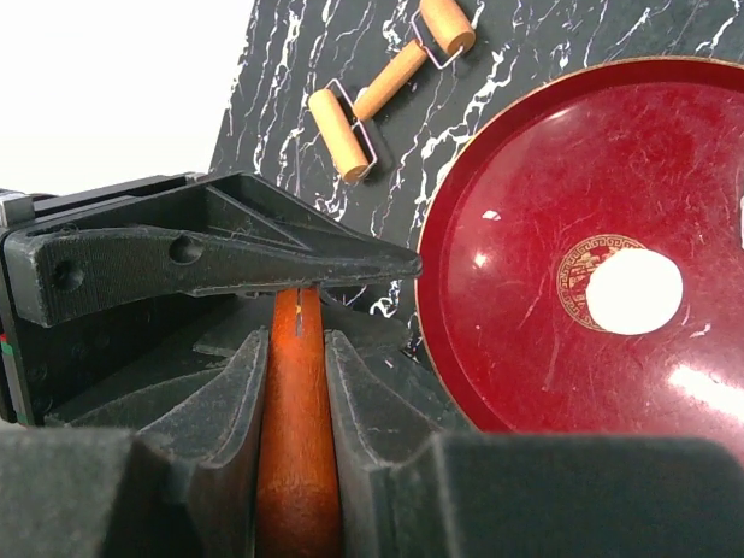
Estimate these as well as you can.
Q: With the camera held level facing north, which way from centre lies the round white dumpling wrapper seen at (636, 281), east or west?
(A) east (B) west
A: A
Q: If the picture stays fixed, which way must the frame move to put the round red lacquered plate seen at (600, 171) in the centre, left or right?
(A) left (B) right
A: B
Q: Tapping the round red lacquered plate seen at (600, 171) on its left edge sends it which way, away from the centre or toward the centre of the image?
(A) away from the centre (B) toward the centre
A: A
